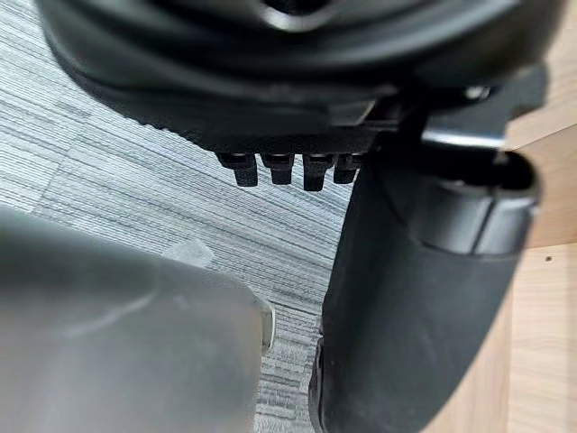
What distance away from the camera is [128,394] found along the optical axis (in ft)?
0.241

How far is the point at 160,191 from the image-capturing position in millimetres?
446

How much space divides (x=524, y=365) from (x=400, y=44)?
715 mm

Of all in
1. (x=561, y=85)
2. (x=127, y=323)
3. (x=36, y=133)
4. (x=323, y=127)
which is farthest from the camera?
(x=36, y=133)

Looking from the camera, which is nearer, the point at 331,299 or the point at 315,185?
the point at 331,299

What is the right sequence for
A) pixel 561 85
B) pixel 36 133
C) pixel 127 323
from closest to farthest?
pixel 127 323 < pixel 561 85 < pixel 36 133

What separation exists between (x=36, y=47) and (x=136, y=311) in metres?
0.614

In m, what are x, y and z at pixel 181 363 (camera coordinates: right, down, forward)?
(-0.038, 0.043, 0.086)

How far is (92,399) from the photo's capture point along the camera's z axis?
67 millimetres

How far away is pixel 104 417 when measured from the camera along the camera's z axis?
68mm

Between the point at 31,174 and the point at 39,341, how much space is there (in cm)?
47.6

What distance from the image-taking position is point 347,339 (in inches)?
2.22

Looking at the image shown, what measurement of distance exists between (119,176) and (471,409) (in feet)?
2.430

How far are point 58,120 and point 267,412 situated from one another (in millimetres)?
573

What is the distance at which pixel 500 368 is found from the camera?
1.746ft

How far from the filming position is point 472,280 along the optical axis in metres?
0.046

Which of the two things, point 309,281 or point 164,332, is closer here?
point 164,332

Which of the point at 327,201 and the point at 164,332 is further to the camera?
the point at 327,201

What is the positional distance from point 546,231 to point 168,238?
663 mm

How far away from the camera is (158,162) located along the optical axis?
0.453 metres

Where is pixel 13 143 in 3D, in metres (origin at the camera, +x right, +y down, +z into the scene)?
(-0.424, -0.125, 0.383)

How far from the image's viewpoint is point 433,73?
0.041 metres

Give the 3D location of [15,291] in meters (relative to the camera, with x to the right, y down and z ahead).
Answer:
(-0.068, 0.015, 0.062)
